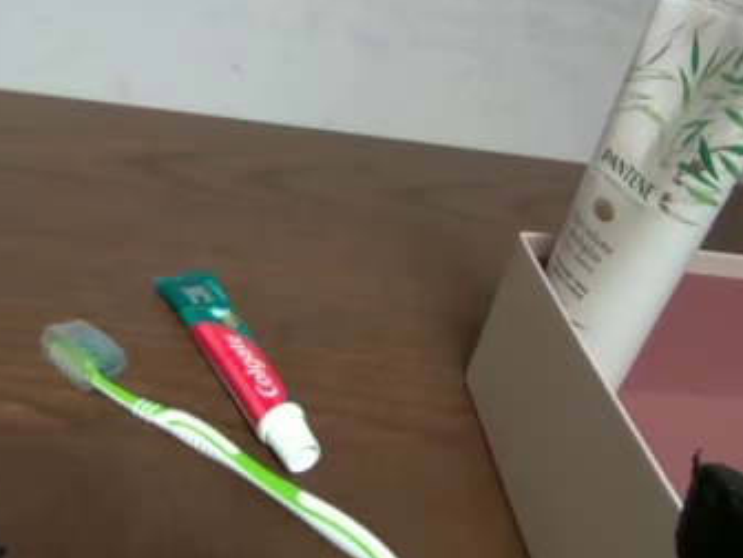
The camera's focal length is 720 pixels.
If the gripper closed right now aiming at the toothpaste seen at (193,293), on which side of the toothpaste, from the camera's view, would the gripper close, right or left?
=> Right.
Relative to the tube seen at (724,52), is a leftward gripper move in the camera view a move away from or toward it?
=> Away from.
If the lens is focused on the toothpaste, should I tell the photographer to turn the focus farther or nearer to sharpen the tube?
=> Nearer.
If the image were rotated 180 degrees in its own plane, which side of the toothpaste would the tube be on, left or right?
=> Left.
Is it false that the tube is closer to the camera than the toothpaste?
=> No.
If you read the image row by row starting at the top edge, which of the toothpaste or the tube comes up first?
=> The tube.
